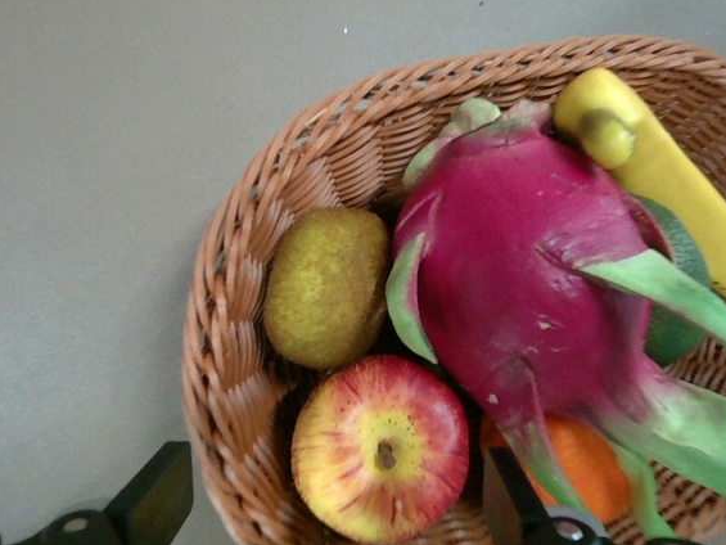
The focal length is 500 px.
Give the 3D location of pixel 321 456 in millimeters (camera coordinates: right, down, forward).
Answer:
(-15, 66, 176)

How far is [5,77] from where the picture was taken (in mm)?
225

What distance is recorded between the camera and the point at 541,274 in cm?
16.7

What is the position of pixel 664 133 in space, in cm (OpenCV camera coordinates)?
(14.0, -6.5, 23.0)

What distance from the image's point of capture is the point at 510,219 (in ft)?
0.566

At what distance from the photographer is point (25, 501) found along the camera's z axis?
218 mm

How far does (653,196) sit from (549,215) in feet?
0.360

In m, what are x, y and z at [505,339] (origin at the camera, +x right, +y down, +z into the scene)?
(0.050, 0.024, 0.173)

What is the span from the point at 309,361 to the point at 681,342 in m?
0.170

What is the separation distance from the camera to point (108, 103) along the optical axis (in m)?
0.234

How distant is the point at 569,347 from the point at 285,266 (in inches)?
4.20

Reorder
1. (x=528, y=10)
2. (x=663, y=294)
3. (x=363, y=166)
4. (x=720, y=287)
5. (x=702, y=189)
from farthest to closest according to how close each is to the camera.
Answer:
(x=528, y=10) > (x=720, y=287) > (x=702, y=189) > (x=363, y=166) > (x=663, y=294)

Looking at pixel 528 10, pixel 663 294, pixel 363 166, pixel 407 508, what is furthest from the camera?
pixel 528 10

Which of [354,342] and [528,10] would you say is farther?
[528,10]

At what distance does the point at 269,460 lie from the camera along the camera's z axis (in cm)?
20.2

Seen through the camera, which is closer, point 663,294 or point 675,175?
point 663,294

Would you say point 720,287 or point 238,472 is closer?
point 238,472

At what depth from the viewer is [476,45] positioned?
0.283 metres

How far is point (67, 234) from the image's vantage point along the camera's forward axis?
22.8 centimetres

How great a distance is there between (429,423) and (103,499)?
15.8cm

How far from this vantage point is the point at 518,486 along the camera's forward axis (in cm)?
12.3

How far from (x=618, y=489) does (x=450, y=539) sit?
7.9 centimetres

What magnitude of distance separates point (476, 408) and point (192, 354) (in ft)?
0.435
